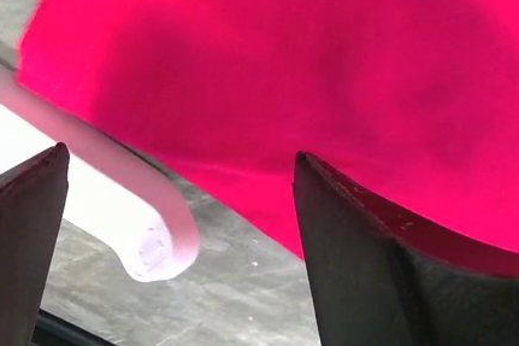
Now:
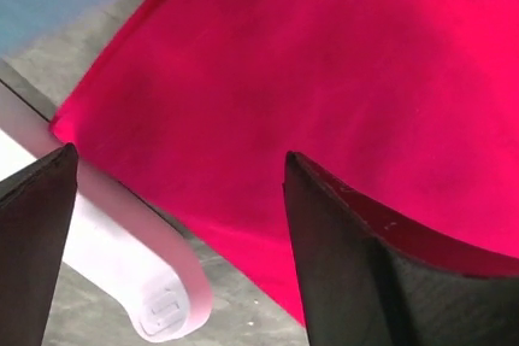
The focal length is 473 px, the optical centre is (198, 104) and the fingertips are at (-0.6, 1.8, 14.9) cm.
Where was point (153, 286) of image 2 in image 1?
[144, 229]
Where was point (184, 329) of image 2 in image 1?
[174, 268]
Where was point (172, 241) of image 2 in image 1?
[153, 181]
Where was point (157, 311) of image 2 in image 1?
[143, 251]
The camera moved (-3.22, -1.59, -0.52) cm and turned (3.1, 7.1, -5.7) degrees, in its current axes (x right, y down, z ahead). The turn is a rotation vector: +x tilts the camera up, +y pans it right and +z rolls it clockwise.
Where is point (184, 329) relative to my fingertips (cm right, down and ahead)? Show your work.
In image 1: (174, 268)
Lens distortion: small
Corrected for the turn = (174, 268) rotated by (-3.1, -7.1, 5.7) degrees = (95, 294)
Shift in x = 95 − 184 = -89 px
Pixels from centre = 95 − 198 = -103 px
Depth = (focal length × move right − pixels from centre × move ahead) / shift = (473 × (-3.22) − (-103) × (-0.52)) / (-89) = (-1523.06 − 53.56) / (-89) = -1576.62 / (-89) = 17.7 cm
Right of the camera = (x − centre x) × depth / focal length = (184 − 198) × 17.7 / 473 = -0.5 cm
Down from the camera = (y − centre y) × depth / focal length = (329 − 104) × 17.7 / 473 = 8.4 cm
From the fingertips = (right, down, depth) − fingertips = (-0.5, 8.4, 17.7) − (-0.6, 1.8, 14.9) = (0.1, 6.6, 2.8) cm
Between the fingers? no
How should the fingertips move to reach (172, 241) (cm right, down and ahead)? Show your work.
In image 1: (153, 181)
Lens distortion: small
Corrected for the turn = (153, 181) rotated by (-3.1, -7.1, 5.7) degrees = (83, 201)
Shift in x = 83 − 172 = -89 px
Pixels from centre = 83 − 198 = -115 px
Depth = (focal length × move right − pixels from centre × move ahead) / shift = (473 × (-3.22) − (-115) × (-0.52)) / (-89) = (-1523.06 − 59.8) / (-89) = -1582.86 / (-89) = 17.8 cm
Right of the camera = (x − centre x) × depth / focal length = (172 − 198) × 17.8 / 473 = -1.0 cm
Down from the camera = (y − centre y) × depth / focal length = (241 − 104) × 17.8 / 473 = 5.2 cm
From the fingertips = (right, down, depth) − fingertips = (-1.0, 5.2, 17.8) − (-0.6, 1.8, 14.9) = (-0.4, 3.4, 2.9) cm
Between the fingers? no
